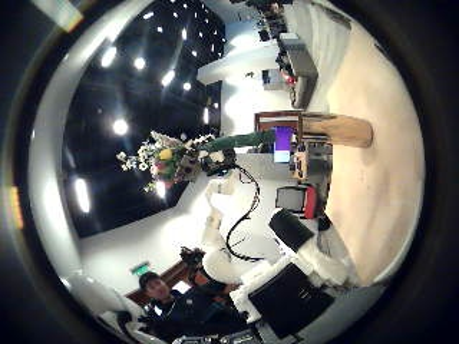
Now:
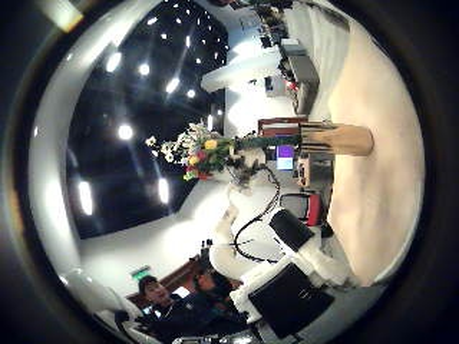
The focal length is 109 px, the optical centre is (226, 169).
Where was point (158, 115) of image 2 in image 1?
[153, 109]
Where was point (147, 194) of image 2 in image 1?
[143, 189]
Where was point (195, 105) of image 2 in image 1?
[191, 98]
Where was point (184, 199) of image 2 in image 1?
[180, 194]
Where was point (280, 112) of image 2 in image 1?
[277, 105]
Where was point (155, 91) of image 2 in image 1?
[150, 84]
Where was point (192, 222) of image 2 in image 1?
[190, 216]
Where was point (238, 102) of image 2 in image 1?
[235, 95]
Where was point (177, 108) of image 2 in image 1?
[172, 101]
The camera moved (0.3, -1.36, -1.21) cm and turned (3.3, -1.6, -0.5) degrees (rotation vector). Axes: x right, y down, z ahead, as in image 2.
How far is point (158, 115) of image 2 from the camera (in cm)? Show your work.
Same point in image 1: (153, 109)
Lens distortion: too large to triangulate
Estimated depth ≈ 234.6 cm
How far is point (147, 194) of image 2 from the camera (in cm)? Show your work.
Same point in image 1: (143, 189)
Lens distortion: too large to triangulate
Estimated depth ≈ 232.5 cm
